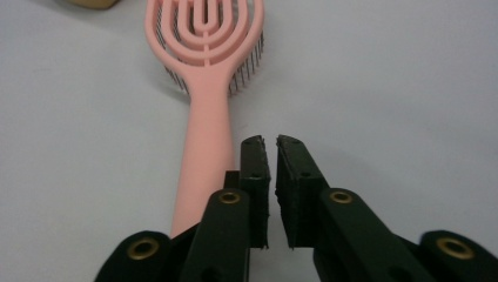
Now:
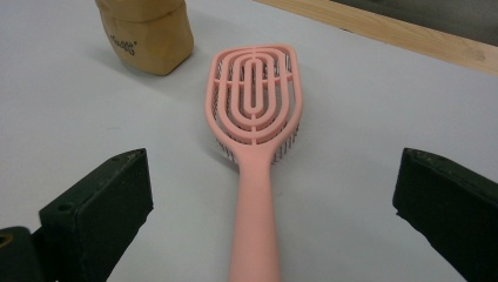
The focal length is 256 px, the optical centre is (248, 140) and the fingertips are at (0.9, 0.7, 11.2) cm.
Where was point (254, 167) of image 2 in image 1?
[208, 90]
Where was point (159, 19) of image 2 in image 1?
out of view
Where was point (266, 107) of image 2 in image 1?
[220, 22]
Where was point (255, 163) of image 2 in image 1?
[209, 86]
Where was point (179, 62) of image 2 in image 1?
out of view
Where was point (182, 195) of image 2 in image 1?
[126, 136]
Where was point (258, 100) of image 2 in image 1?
[211, 14]
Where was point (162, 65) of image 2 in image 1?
out of view
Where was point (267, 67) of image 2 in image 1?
out of view
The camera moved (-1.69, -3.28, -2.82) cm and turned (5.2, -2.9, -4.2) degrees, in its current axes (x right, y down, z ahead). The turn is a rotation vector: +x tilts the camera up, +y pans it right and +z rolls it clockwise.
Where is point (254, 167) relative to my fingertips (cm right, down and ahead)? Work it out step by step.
Match in image 1: (208, 90)
Lens distortion: small
With the camera's turn undone = (208, 90) rotated by (-5.2, 2.9, 4.2) degrees = (224, 112)
Disparity in y = 112 − 167 = -55 px
Pixels from centre = 112 − 140 = -28 px
Depth = (focal length × move down − pixels from centre × move ahead) ÷ disparity = (256 × (-3.28) − (-28) × (-2.82)) ÷ (-55) = (-839.68 − 78.96) ÷ (-55) = -918.64 ÷ (-55) = 16.7 cm
Right of the camera = (x − centre x) × depth ÷ focal length = (254 − 248) × 16.7 ÷ 256 = 0.4 cm
Down from the camera = (y − centre y) × depth ÷ focal length = (167 − 140) × 16.7 ÷ 256 = 1.8 cm
From the fingertips = (right, down, depth) − fingertips = (0.4, 1.8, 16.7) − (0.9, 0.7, 11.2) = (-0.5, 1.1, 5.5) cm
Between the fingers? no
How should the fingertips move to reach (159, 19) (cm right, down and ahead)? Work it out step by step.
Match in image 1: out of view, so can't triangulate
Depth by eye ≈ 21.3 cm
Right of the camera ≈ -7.5 cm
Down from the camera ≈ -10.2 cm
From the fingertips = (right, down, depth) − fingertips = (-7.5, -10.2, 21.3) − (0.9, 0.7, 11.2) = (-8.4, -10.9, 10.1) cm
Between the fingers? no
